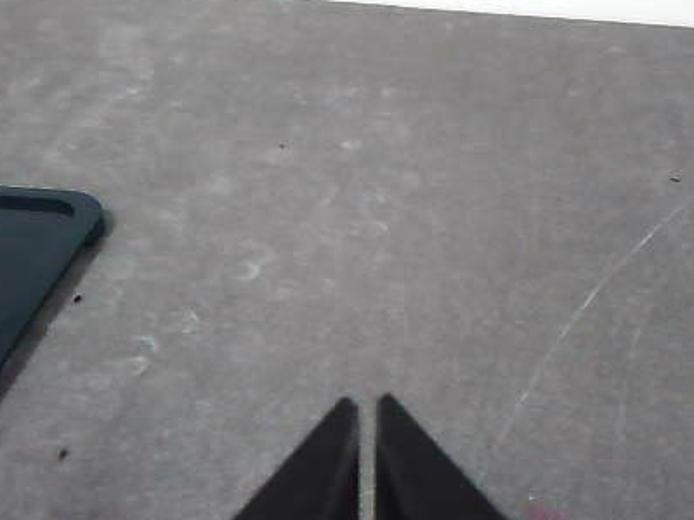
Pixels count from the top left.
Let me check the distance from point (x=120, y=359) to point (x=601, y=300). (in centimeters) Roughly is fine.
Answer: They're about 20 cm apart.
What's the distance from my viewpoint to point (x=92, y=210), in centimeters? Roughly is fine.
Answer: 38 cm or so.
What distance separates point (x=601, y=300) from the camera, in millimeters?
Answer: I'd say 344 mm.
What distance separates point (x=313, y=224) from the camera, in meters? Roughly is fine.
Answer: Roughly 0.39 m from the viewpoint.
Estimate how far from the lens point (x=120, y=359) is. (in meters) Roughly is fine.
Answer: Roughly 0.30 m from the viewpoint.
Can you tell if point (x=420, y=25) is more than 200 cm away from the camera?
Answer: No
